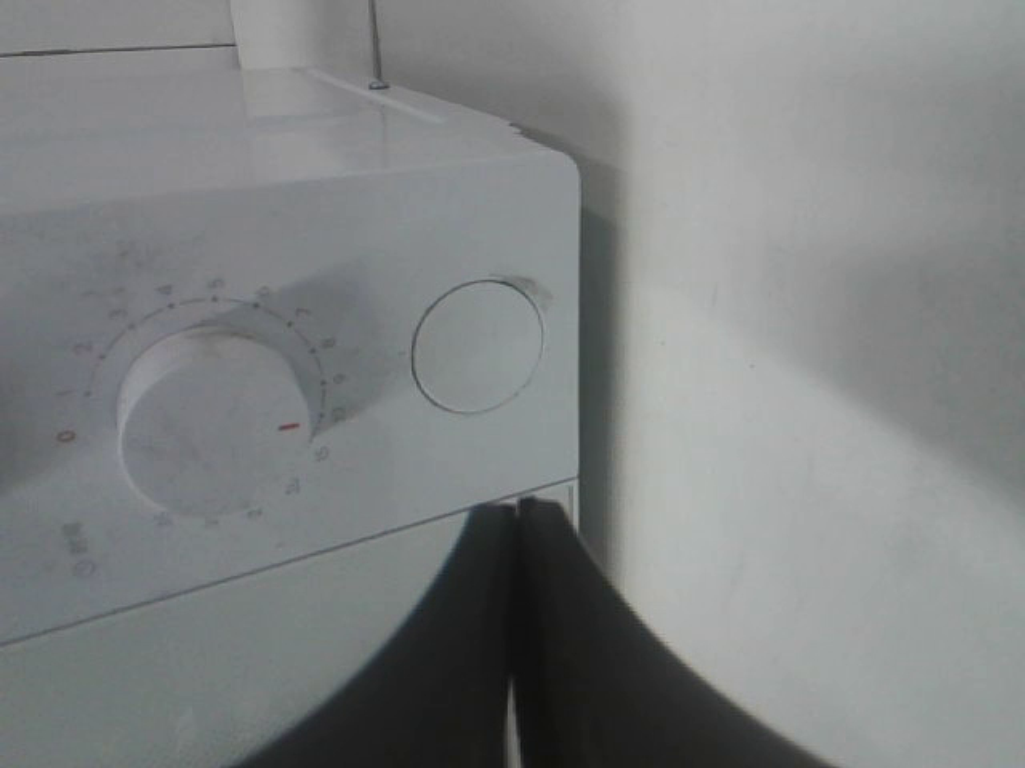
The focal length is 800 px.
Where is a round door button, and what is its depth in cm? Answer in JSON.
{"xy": [478, 343], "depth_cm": 20.0}
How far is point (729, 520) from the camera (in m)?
0.194
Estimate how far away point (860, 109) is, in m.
0.137
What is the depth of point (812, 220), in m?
0.151
